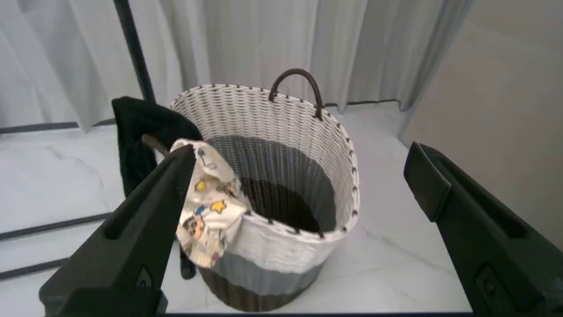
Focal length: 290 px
camera depth of point (371, 72) ... 146.6 cm
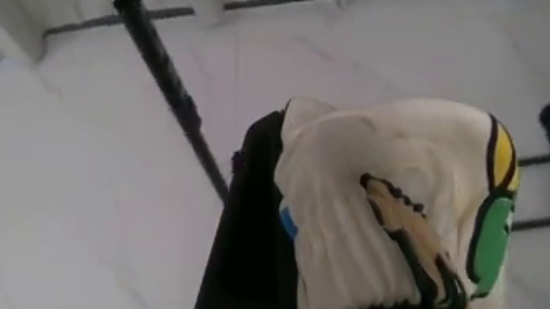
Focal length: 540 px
camera depth of point (55, 180) ... 134.9 cm
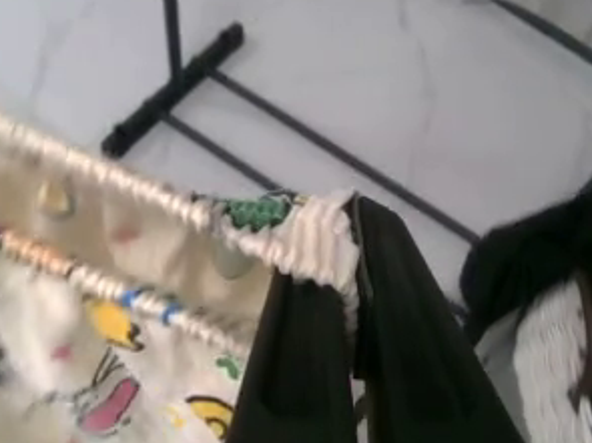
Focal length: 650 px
camera depth of point (414, 183) ... 125.7 cm
